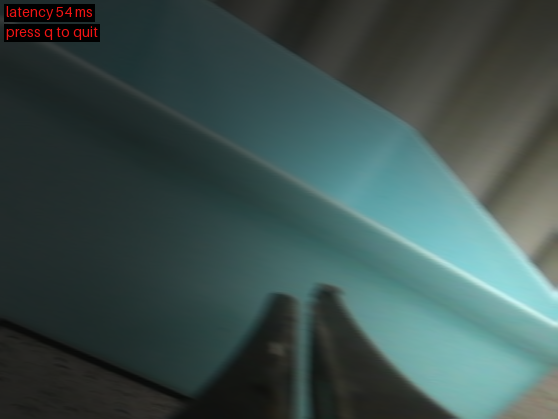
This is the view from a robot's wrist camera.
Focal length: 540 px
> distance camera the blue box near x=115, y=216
It's 0.17 m away.
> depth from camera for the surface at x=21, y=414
About 0.17 m from the camera.
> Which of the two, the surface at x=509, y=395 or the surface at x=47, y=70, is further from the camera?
The farther one is the surface at x=509, y=395.
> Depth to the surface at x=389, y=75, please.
0.65 m or so.
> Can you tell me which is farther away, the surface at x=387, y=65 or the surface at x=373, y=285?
I'd go with the surface at x=387, y=65.
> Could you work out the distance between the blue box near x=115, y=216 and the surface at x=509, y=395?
The distance is about 0.16 m.
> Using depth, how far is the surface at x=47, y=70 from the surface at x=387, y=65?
Looks like 0.54 m.
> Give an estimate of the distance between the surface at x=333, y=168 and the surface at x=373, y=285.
About 0.30 m.
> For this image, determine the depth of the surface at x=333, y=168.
About 0.48 m.
